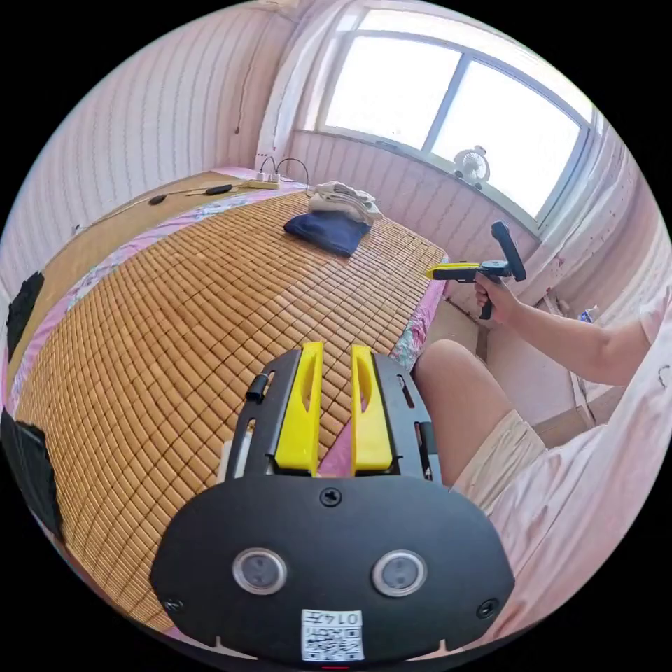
[request] closer to camera: the spot at 238,326 or the spot at 345,250?
[reply] Between the spot at 238,326 and the spot at 345,250, the one closer to the camera is the spot at 238,326.
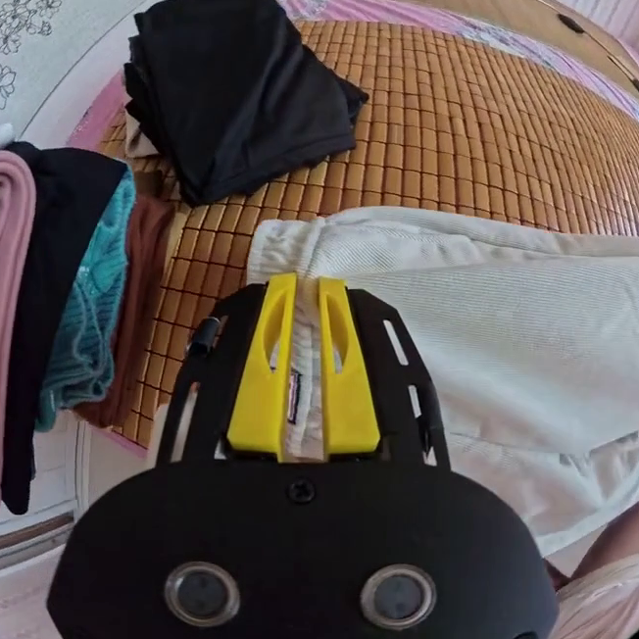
[request] closer to camera: the spot at 450,75 or the spot at 390,413?
[reply] Between the spot at 450,75 and the spot at 390,413, the one closer to the camera is the spot at 390,413.
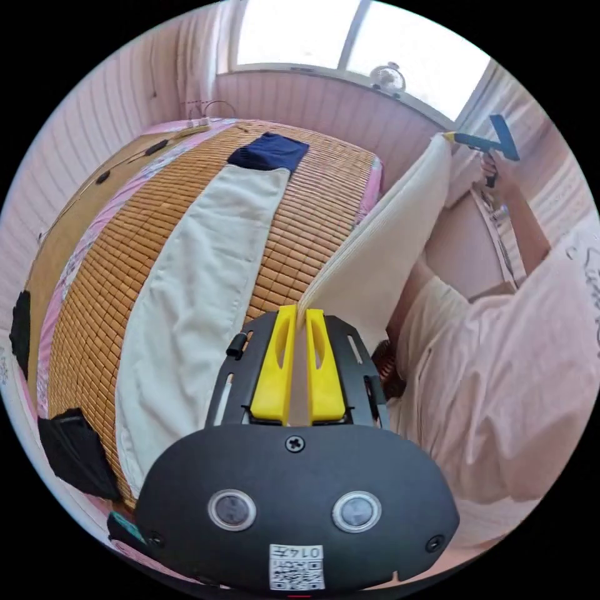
[request] closer to camera: the spot at 349,413 or the spot at 321,231?
[reply] Between the spot at 349,413 and the spot at 321,231, the one closer to the camera is the spot at 349,413.
